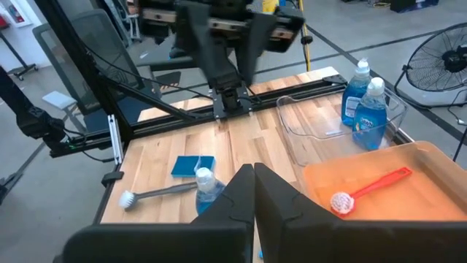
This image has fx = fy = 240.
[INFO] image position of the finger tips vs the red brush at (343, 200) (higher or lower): Higher
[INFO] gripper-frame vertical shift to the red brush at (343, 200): Down 0.211 m
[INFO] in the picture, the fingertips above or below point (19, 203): Above
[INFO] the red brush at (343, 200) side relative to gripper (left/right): Right
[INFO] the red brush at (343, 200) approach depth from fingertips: 0.266 m
